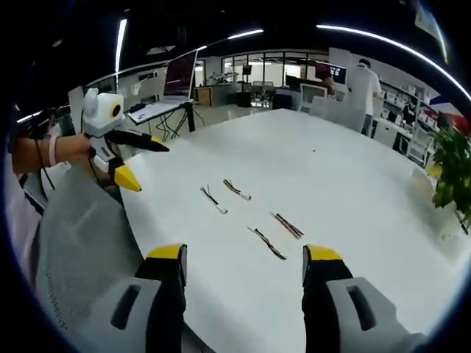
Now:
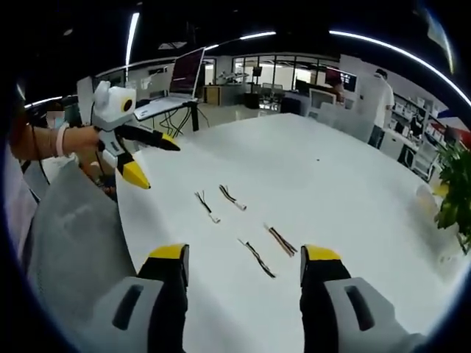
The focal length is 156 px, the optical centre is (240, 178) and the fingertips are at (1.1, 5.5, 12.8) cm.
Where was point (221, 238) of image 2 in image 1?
[229, 227]
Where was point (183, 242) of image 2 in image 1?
[184, 239]
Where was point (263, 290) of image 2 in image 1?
[275, 272]
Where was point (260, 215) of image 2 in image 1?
[265, 203]
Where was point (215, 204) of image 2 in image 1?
[221, 197]
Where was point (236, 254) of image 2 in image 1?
[245, 241]
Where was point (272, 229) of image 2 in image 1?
[278, 215]
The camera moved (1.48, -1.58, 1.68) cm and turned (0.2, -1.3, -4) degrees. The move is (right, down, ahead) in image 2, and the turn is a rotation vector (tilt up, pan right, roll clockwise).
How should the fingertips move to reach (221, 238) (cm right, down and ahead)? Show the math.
In image 1: (229, 227)
Lens distortion: too large to triangulate
Estimated depth ≈ 25.8 cm
Right of the camera ≈ -3.4 cm
Down from the camera ≈ 10.5 cm
Offset = (right, down, depth) − fingertips = (-3.4, 10.5, 25.8) − (1.1, 5.5, 12.8) = (-4.5, 5.0, 13.0) cm
Between the fingers? no
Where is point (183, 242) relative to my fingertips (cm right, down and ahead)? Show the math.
In image 1: (184, 239)
Lens distortion: too large to triangulate
Estimated depth ≈ 24.5 cm
Right of the camera ≈ -10.0 cm
Down from the camera ≈ 11.2 cm
Offset = (right, down, depth) − fingertips = (-10.0, 11.2, 24.5) − (1.1, 5.5, 12.8) = (-11.1, 5.7, 11.7) cm
Between the fingers? no
